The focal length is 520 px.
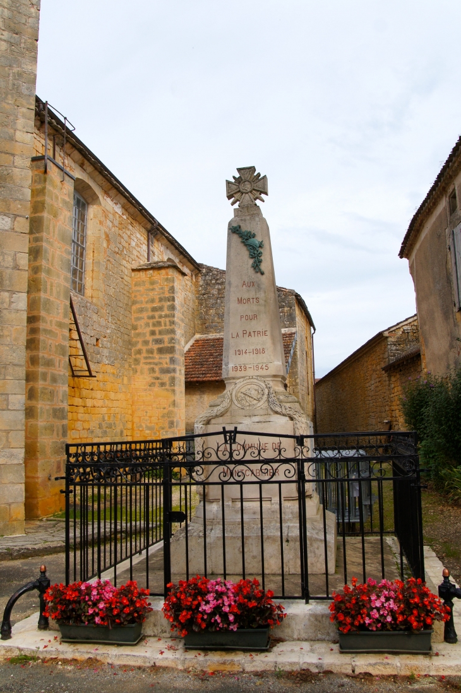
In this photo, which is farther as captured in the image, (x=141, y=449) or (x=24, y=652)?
(x=141, y=449)

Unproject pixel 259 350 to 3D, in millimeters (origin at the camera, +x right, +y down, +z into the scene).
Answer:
(278, 40, 5012)

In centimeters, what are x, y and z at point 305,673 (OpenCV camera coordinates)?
(43, 186, 295)

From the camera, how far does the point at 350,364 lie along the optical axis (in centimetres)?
2358

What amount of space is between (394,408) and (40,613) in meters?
14.1

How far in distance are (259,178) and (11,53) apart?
508 centimetres

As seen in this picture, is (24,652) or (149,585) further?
(149,585)

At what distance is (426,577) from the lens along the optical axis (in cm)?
407

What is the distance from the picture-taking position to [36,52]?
7.98 metres

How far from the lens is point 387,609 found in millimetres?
3029

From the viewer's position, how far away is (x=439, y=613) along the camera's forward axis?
121 inches

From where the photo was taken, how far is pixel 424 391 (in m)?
12.2

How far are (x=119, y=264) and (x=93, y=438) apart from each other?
4665mm

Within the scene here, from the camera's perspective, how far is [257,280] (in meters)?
5.13

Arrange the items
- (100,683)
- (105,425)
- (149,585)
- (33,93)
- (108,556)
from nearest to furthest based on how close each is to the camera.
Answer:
(100,683) → (149,585) → (108,556) → (33,93) → (105,425)

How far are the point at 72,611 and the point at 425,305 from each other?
11.8 m

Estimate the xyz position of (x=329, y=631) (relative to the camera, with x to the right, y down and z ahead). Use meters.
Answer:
(0.63, 1.82, 3.31)

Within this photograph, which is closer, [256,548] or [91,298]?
[256,548]

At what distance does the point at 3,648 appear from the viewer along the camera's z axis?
3.35 metres

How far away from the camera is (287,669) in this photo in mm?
3008

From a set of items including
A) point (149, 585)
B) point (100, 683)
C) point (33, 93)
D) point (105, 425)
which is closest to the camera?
point (100, 683)

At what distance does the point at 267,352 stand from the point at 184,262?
1464 centimetres

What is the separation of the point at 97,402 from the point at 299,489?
9.24 m
